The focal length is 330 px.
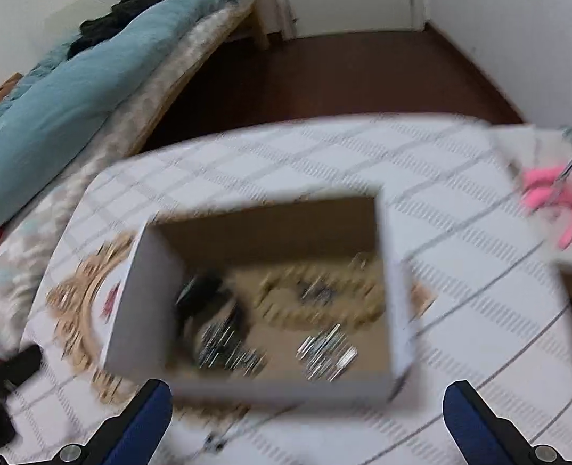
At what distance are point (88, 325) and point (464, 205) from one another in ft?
1.241

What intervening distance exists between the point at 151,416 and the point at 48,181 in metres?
0.536

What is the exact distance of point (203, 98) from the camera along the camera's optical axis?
1.560 meters

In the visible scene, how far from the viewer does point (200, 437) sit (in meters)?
0.192

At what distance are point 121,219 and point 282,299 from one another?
0.243m

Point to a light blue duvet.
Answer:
[43,103]

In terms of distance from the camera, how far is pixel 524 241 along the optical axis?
23.1cm

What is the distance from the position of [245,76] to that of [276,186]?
5.035 ft

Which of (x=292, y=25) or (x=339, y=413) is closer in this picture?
(x=339, y=413)

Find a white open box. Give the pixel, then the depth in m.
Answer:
(256, 388), 0.161 m

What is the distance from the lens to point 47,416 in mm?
222

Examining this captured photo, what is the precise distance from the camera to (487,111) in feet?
3.565

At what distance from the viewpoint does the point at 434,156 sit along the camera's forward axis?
31.5 centimetres

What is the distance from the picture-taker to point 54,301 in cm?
31.2

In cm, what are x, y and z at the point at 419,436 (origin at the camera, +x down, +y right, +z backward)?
(12.4, 8.3, -16.3)

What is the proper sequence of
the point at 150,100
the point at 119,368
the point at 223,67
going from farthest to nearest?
the point at 223,67 → the point at 150,100 → the point at 119,368

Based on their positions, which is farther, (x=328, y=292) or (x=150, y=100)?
(x=150, y=100)

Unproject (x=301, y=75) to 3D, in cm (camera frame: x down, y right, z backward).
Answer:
(-78.0, 6.5, -149.5)

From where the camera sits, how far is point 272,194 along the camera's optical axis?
32.5 centimetres
